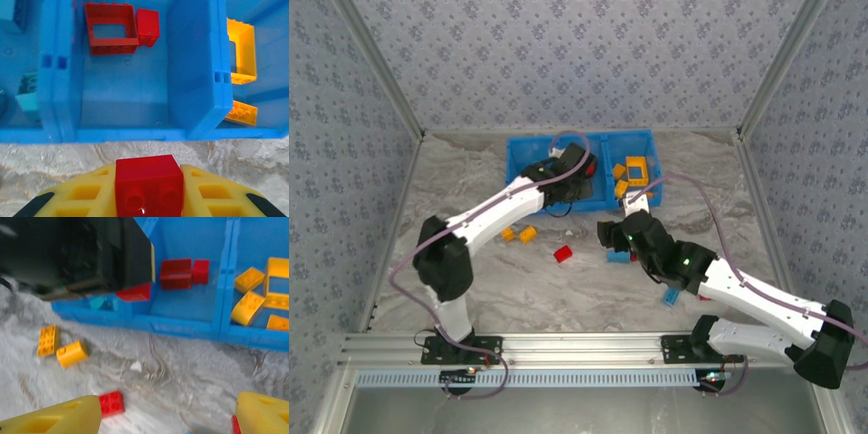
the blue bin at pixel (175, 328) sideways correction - 15 mm to the right
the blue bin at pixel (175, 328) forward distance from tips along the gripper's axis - 218 mm
